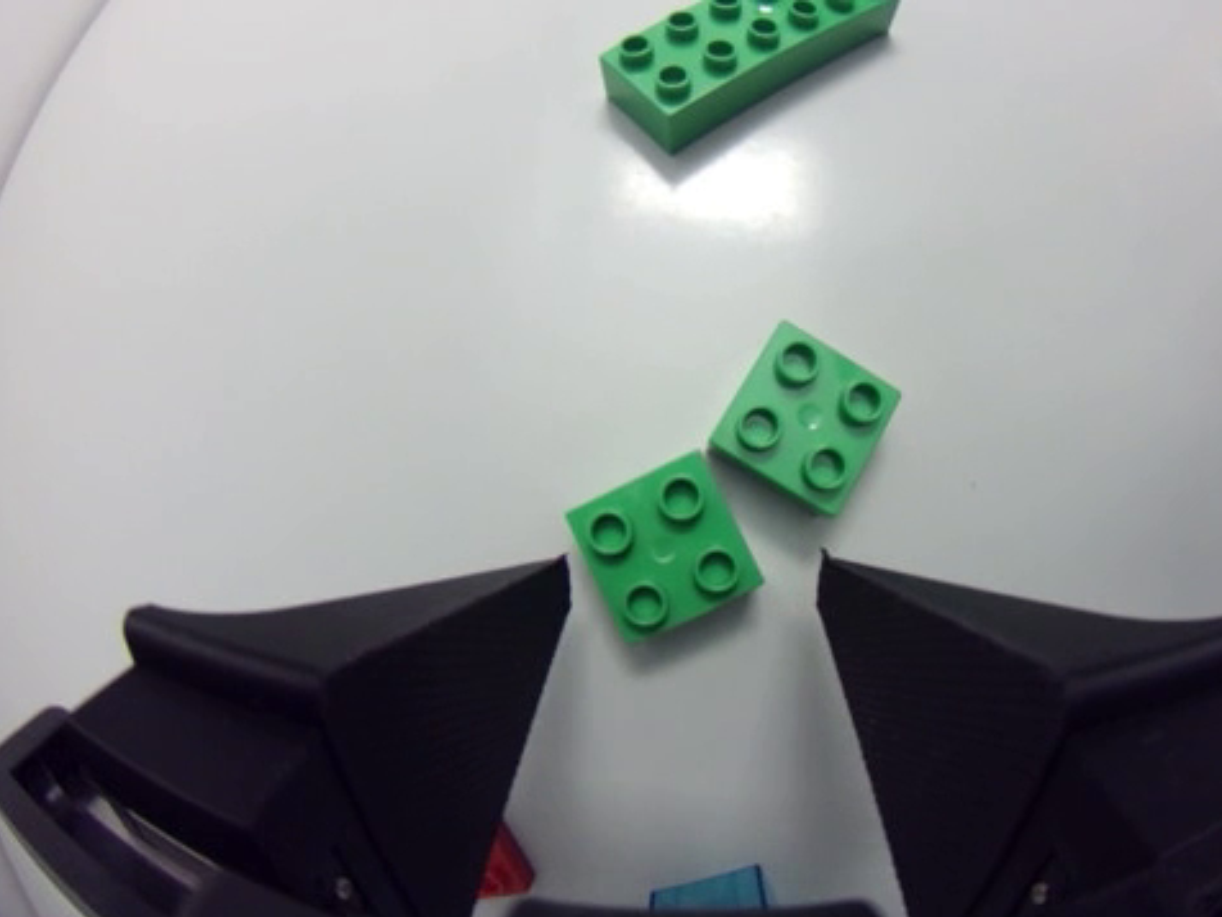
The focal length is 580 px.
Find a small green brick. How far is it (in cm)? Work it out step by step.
Pixel: (809, 412)
Endpoints: (746, 382), (869, 456)
Apparent span = sqrt((869 - 746)**2 + (456 - 382)**2) = 144 px
Actual span ~ 3.0 cm
Depth = focal length * actual span / apparent span = 580 * 3.0 / 144 = 12.1 cm
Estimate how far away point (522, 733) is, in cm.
10.1
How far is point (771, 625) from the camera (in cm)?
13.3
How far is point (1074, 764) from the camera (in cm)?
4.1
